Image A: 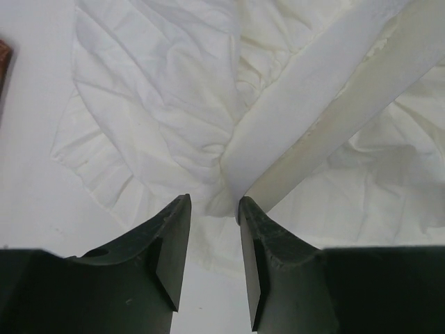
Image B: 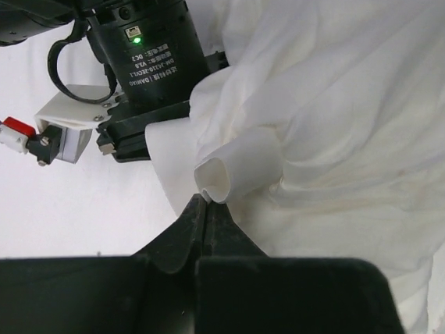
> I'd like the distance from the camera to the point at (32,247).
13.9 in
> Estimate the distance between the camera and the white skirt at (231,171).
5.1 in
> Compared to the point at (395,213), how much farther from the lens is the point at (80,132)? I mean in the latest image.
1.2 in
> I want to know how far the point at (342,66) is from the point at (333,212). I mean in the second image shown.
3.4 in
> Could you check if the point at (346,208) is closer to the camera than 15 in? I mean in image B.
yes
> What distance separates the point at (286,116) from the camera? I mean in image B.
6.5 in
